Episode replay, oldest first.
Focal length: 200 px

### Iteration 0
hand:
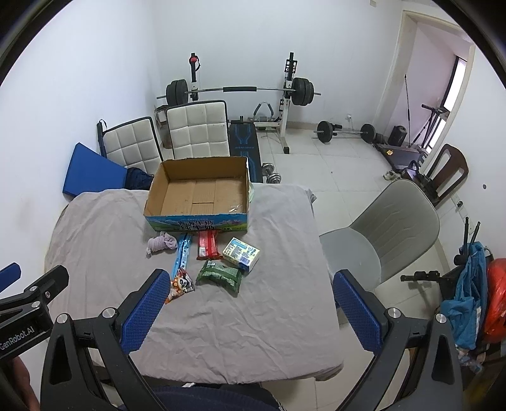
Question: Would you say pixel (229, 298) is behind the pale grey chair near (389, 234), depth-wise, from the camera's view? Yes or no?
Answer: no

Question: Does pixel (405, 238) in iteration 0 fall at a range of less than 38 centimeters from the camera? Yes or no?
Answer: no


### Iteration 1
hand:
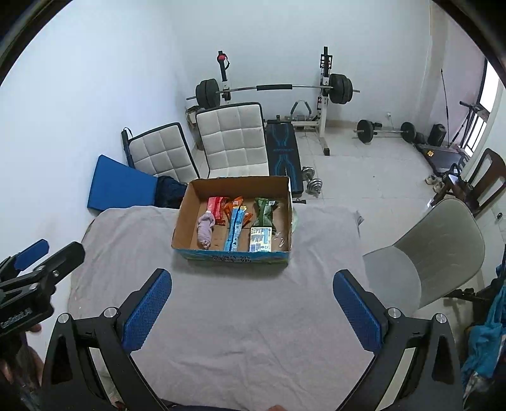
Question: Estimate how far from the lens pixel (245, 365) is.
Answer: 38.3 centimeters

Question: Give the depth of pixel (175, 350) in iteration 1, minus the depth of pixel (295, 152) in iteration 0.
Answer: -163.6 centimeters

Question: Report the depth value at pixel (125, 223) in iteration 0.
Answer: 60.4 centimeters

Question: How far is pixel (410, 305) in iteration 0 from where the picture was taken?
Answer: 106.7 centimeters

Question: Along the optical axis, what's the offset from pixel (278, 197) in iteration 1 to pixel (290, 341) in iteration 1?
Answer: -23.0 centimeters

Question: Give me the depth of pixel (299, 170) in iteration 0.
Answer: 187.5 centimeters

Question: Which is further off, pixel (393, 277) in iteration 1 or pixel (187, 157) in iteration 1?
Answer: pixel (187, 157) in iteration 1

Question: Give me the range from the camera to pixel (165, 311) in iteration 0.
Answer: 46.0 centimeters

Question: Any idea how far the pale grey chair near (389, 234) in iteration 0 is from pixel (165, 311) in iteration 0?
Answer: 100.8 centimeters

